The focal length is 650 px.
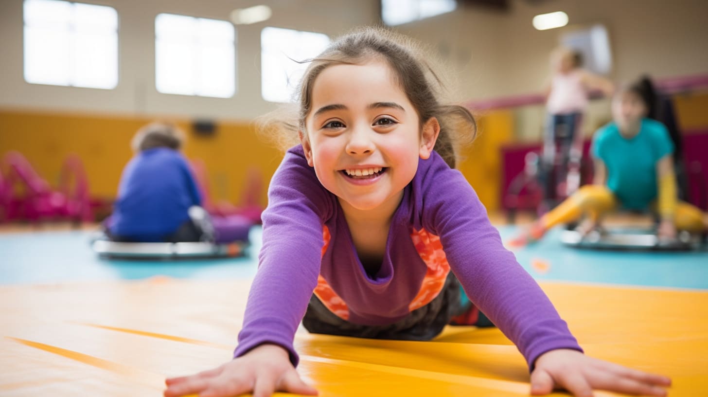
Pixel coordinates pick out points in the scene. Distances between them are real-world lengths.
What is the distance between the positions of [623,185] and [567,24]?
1053 cm

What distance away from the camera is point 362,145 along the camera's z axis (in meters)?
1.12

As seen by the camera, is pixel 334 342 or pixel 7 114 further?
pixel 7 114

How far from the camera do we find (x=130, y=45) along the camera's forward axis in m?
11.3

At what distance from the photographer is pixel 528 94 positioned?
14.6 metres

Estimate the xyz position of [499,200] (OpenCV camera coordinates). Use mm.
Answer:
(2406, 28, 10703)

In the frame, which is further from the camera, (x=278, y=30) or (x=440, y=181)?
(x=278, y=30)

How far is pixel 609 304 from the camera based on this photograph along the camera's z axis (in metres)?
1.98

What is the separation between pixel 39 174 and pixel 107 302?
27.5 feet

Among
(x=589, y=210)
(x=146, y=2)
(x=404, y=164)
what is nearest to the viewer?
(x=404, y=164)

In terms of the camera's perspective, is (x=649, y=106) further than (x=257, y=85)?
No

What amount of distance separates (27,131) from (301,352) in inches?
377

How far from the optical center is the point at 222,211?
699 centimetres

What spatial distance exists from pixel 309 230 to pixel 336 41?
1.34ft

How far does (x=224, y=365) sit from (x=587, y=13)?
1414 cm

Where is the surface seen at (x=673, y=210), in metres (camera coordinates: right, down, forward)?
(2.01, 0.08, 4.07)

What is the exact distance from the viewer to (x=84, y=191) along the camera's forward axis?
7.95m

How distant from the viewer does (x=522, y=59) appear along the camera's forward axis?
14891 millimetres

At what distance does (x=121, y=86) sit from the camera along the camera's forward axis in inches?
442

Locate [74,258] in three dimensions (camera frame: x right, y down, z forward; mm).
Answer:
(-1871, 398, 4316)

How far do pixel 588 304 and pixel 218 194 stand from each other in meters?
9.39

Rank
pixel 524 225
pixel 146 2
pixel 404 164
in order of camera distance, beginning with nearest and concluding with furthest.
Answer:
pixel 404 164, pixel 524 225, pixel 146 2

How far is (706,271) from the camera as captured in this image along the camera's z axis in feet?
9.84
